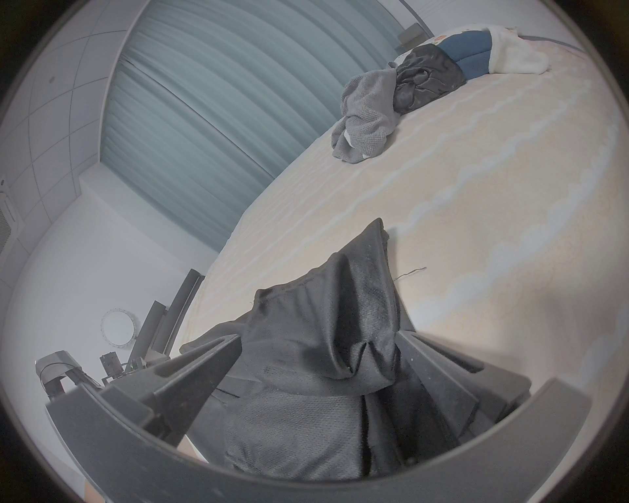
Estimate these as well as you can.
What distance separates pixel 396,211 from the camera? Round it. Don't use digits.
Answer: Fifteen centimetres
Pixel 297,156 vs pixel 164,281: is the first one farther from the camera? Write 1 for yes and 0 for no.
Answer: 0
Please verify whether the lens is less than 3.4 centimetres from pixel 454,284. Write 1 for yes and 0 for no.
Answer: 0
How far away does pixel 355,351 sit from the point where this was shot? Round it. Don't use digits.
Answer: Ten centimetres
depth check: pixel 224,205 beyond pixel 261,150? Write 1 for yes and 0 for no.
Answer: 1
